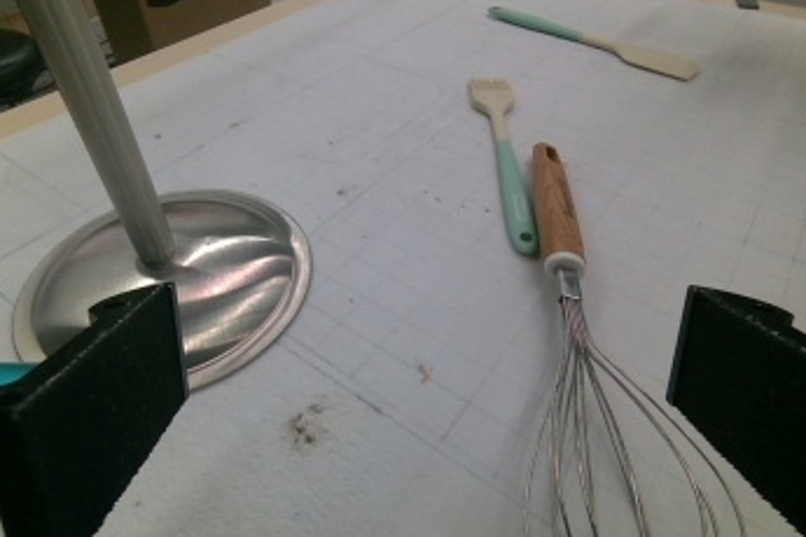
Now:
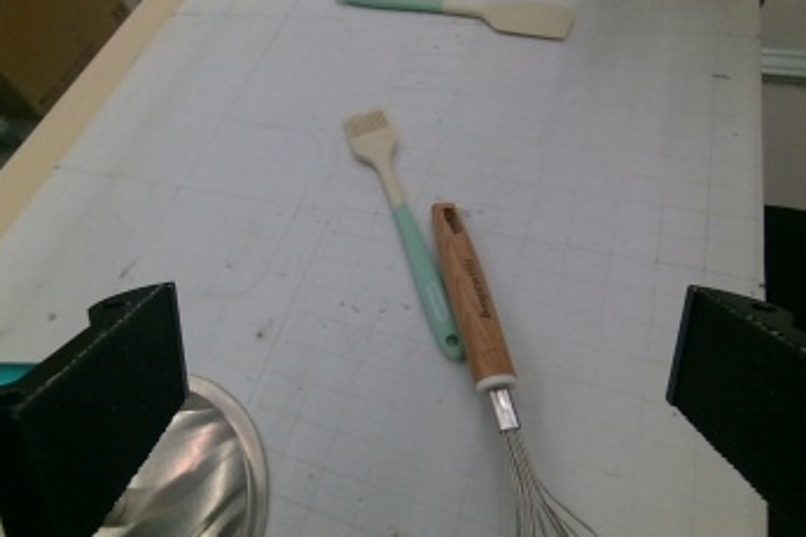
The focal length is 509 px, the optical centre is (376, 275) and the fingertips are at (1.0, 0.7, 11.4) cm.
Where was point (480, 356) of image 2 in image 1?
[556, 236]
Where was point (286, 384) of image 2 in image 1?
[352, 230]
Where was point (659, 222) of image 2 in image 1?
[754, 216]
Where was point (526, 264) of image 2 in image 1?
[612, 210]
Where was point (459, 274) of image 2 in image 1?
[550, 184]
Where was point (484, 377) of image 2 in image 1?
[556, 251]
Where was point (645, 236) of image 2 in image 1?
[737, 222]
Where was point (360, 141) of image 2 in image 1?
[482, 93]
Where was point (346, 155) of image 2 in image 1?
[464, 103]
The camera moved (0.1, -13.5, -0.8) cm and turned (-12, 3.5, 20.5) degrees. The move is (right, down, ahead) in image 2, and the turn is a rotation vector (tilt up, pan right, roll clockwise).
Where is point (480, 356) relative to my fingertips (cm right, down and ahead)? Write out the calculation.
In image 1: (556, 236)
Lens distortion: small
Corrected for the turn = (556, 236) rotated by (12, -3.5, -20.5) degrees = (486, 71)
Parallax in y = 71 - 356 = -285 px
Pixels from centre = 71 - 275 = -204 px
Depth = (focal length * move down - pixels from centre * move ahead) / parallax = (509 * (-13.5) - (-204) * (-0.8)) / (-285) = (-6871.5 - 163.2) / (-285) = -7034.7 / (-285) = 24.7 cm
Right of the camera = (x - centre x) * depth / focal length = (480 - 376) * 24.7 / 509 = 5.0 cm
Down from the camera = (y - centre y) * depth / focal length = (356 - 275) * 24.7 / 509 = 3.9 cm
From the fingertips = (right, down, depth) - fingertips = (5.0, 3.9, 24.7) - (1.0, 0.7, 11.4) = (4.0, 3.2, 13.3) cm
Would the fingertips close on that exact spot? no
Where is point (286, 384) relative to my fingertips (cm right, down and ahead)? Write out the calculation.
In image 1: (352, 230)
Lens distortion: small
Corrected for the turn = (352, 230) rotated by (12, -3.5, -20.5) degrees = (285, 138)
Parallax in y = 138 - 384 = -246 px
Pixels from centre = 138 - 275 = -137 px
Depth = (focal length * move down - pixels from centre * move ahead) / parallax = (509 * (-13.5) - (-137) * (-0.8)) / (-246) = (-6871.5 - 109.6) / (-246) = -6981.1 / (-246) = 28.4 cm
Right of the camera = (x - centre x) * depth / focal length = (286 - 376) * 28.4 / 509 = -5.0 cm
Down from the camera = (y - centre y) * depth / focal length = (384 - 275) * 28.4 / 509 = 6.1 cm
From the fingertips = (right, down, depth) - fingertips = (-5.0, 6.1, 28.4) - (1.0, 0.7, 11.4) = (-6.0, 5.4, 17.0) cm
Would the fingertips close on that exact spot? no
